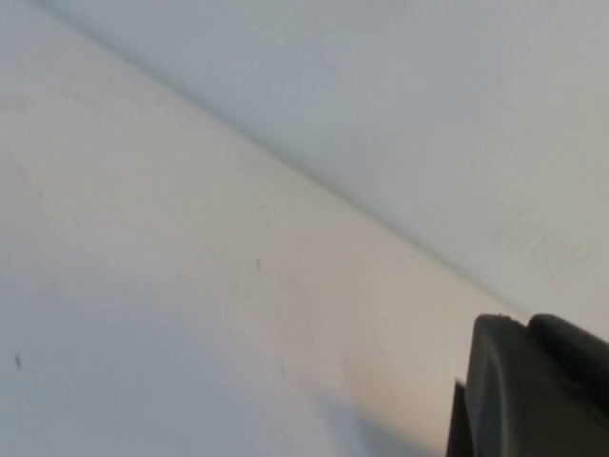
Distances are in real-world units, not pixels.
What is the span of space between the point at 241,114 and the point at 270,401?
430mm

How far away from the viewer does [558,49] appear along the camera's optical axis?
0.61 m

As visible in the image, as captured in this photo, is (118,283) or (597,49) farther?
(597,49)

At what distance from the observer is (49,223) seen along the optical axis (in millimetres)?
355

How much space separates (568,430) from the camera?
74 millimetres

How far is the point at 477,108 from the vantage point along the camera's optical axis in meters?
0.65

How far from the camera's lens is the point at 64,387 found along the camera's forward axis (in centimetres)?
26.6

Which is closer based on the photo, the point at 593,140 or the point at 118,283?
the point at 118,283

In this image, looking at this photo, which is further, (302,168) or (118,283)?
(302,168)

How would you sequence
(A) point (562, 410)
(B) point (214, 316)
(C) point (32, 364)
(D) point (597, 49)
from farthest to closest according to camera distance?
(D) point (597, 49) → (B) point (214, 316) → (C) point (32, 364) → (A) point (562, 410)

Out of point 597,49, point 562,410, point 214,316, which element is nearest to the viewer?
point 562,410

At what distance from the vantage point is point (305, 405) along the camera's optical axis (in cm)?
34.8

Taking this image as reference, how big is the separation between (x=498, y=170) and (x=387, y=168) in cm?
12.9

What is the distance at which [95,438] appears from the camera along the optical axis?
25.4 centimetres

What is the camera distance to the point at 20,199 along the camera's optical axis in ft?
1.18

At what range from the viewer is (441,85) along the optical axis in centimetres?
64.4

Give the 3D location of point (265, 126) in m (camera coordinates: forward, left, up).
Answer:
(0.687, 0.042, 0.132)

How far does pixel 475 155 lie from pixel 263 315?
0.39 m

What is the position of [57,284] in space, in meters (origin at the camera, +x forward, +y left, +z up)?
(0.315, 0.132, -0.026)

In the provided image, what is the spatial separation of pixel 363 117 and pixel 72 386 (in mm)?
490

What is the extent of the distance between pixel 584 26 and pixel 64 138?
0.52 metres

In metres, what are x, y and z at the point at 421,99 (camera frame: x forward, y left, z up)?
(0.656, -0.137, 0.156)

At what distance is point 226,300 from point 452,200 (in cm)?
40.8
